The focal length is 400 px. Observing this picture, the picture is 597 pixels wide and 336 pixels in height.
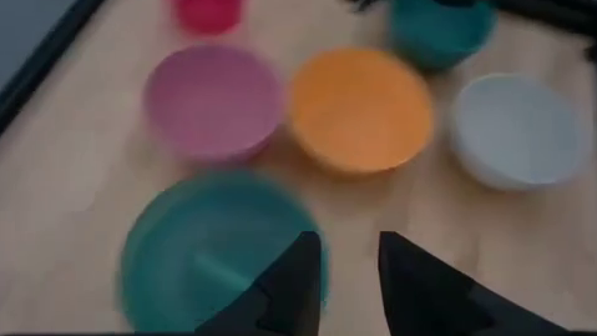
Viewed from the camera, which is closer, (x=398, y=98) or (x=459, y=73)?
(x=398, y=98)

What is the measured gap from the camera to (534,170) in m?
0.482

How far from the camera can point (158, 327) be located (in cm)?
35.1

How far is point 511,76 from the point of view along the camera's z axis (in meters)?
0.492

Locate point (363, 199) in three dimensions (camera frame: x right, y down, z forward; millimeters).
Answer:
(76, 37, 470)

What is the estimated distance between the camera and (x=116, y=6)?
575mm

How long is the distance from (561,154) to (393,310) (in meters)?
0.483

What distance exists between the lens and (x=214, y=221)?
15.88 inches

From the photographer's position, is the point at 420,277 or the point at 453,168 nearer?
the point at 420,277

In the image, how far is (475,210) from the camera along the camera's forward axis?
1.571 ft

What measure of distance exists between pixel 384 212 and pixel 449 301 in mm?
407

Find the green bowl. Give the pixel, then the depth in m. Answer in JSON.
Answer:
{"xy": [214, 262], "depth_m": 0.399}

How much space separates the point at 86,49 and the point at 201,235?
0.312 m

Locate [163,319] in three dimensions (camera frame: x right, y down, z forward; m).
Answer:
(-0.119, 0.134, 0.358)

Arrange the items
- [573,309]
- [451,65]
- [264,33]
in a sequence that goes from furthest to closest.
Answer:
[264,33], [451,65], [573,309]

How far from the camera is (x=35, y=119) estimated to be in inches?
18.91

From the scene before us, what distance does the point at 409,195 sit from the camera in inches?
18.86

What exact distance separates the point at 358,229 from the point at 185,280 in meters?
0.192
